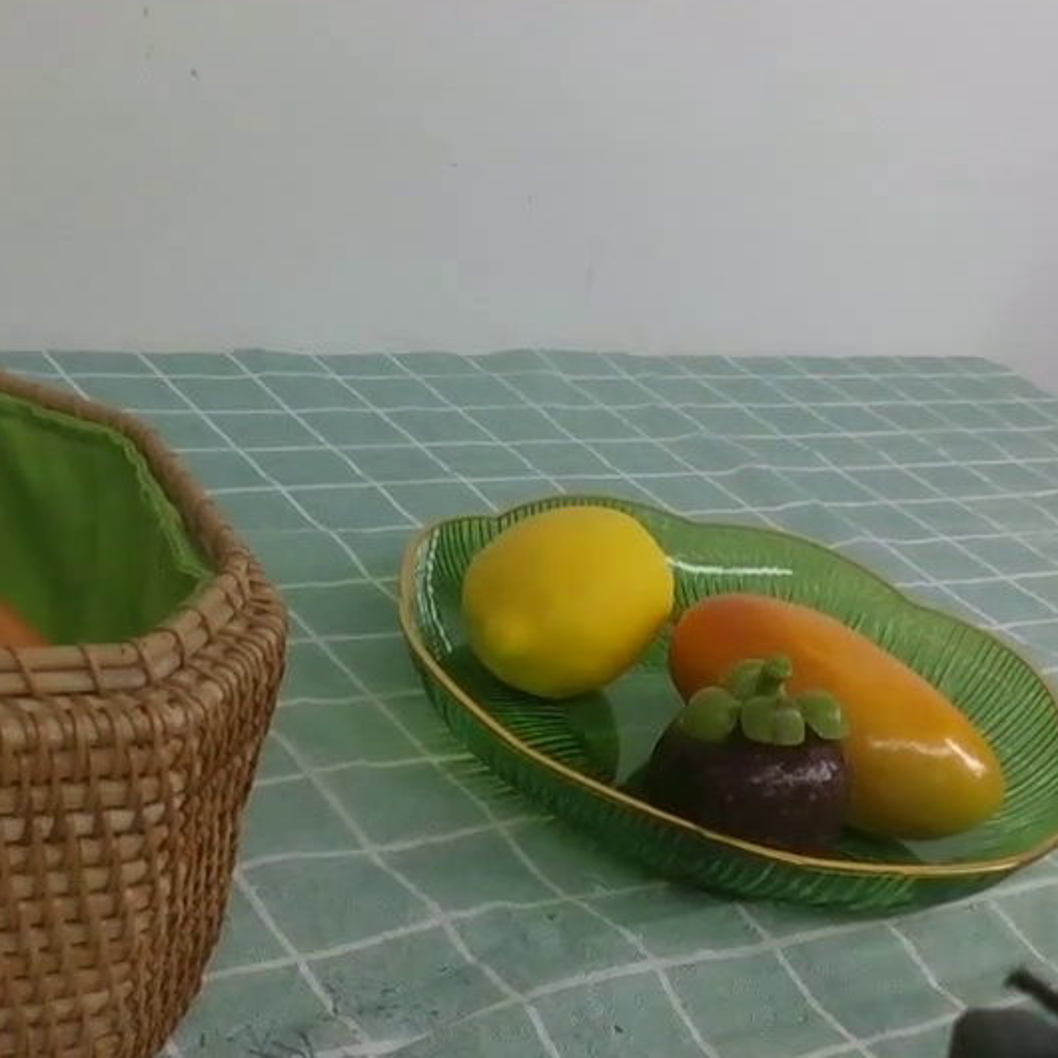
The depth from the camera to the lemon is 59.2 centimetres.
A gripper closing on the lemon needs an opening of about 7.3 centimetres.
